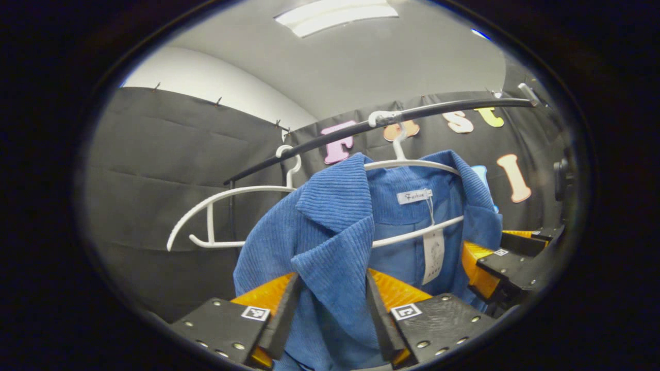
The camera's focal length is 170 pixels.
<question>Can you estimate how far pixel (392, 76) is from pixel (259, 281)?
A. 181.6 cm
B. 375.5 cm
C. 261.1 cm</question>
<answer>C. 261.1 cm</answer>
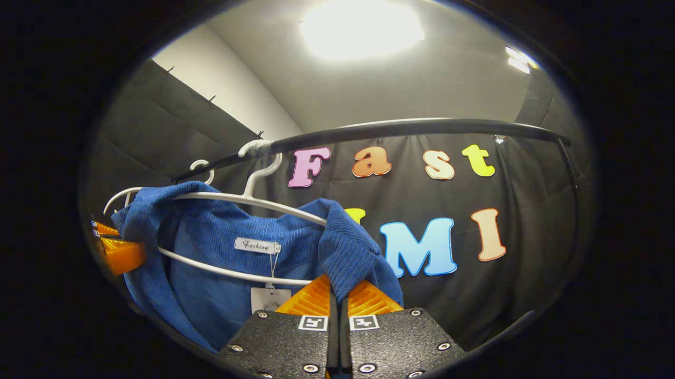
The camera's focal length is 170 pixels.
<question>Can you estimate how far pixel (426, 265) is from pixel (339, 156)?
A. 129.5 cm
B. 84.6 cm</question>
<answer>B. 84.6 cm</answer>
